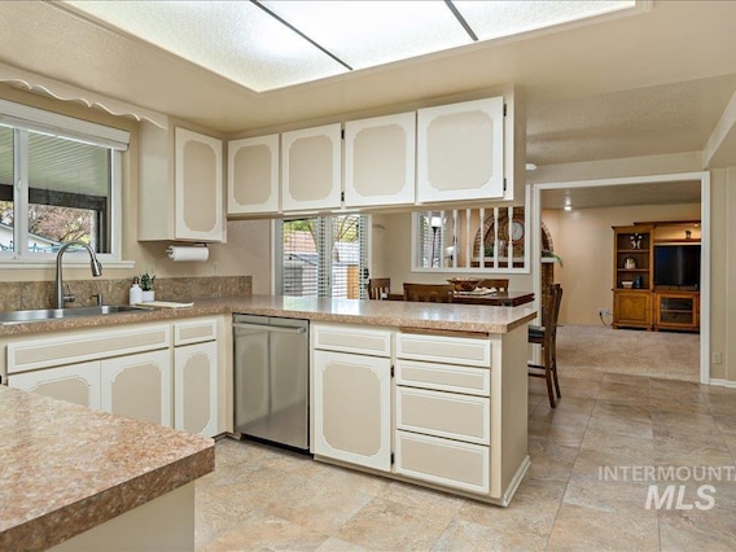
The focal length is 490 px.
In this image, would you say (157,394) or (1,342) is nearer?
(1,342)

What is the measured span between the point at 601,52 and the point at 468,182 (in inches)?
34.9

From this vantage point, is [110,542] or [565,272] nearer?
[110,542]

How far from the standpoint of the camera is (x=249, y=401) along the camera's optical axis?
10.3 feet

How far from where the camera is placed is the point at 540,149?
505 cm

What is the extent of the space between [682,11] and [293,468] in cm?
284

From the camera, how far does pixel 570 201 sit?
8.78 metres

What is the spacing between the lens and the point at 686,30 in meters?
2.12

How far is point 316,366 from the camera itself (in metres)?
2.85

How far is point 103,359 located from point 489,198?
7.37ft

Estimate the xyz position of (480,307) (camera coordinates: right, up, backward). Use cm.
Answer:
(69, -20, -305)

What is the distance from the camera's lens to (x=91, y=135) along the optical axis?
10.2 ft

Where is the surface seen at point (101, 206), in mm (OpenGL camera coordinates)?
(-1813, 472, -3289)

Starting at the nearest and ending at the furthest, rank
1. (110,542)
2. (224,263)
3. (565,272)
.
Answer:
1. (110,542)
2. (224,263)
3. (565,272)

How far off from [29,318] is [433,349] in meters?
2.21

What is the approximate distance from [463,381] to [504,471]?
47 cm

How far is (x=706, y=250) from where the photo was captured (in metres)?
4.95

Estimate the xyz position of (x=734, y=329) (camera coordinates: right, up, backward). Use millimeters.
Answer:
(3591, -528, -4884)

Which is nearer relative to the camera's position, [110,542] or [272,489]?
[110,542]

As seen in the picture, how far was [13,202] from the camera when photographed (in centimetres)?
280

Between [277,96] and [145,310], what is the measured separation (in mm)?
1524

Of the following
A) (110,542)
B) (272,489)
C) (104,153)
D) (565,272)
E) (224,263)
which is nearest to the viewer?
(110,542)

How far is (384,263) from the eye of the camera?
7.11 m
